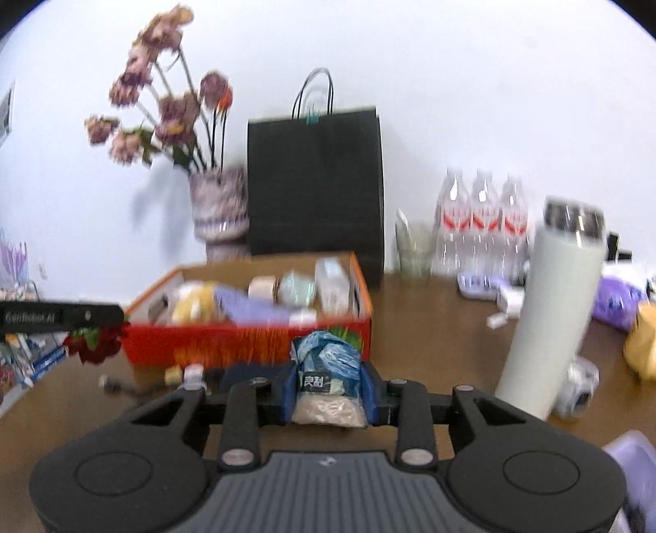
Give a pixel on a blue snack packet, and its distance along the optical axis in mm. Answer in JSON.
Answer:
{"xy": [328, 377], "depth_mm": 124}

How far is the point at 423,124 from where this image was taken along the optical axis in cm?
51.2

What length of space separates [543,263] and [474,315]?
0.284m

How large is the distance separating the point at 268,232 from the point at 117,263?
67.6cm

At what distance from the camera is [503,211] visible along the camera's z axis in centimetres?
50.5

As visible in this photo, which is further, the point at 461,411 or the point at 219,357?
the point at 219,357

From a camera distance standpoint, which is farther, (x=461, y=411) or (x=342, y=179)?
(x=342, y=179)

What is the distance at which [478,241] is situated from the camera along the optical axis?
1.767 feet

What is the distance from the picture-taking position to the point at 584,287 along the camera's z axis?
0.160 m

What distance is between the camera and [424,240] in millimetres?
585

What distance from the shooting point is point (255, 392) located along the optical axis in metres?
0.089

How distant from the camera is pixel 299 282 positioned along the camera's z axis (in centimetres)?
47.2

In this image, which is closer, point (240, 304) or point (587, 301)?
point (587, 301)

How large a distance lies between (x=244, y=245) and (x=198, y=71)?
18.40 inches

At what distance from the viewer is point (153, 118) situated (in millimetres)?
618

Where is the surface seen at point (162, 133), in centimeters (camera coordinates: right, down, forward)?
(-29.4, -28.4, 42.1)

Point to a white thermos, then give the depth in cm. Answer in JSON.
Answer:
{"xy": [550, 312], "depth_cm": 18.1}

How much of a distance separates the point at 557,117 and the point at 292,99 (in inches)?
22.41

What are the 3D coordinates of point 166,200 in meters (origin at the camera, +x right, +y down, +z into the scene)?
(-0.447, -0.258, 0.719)
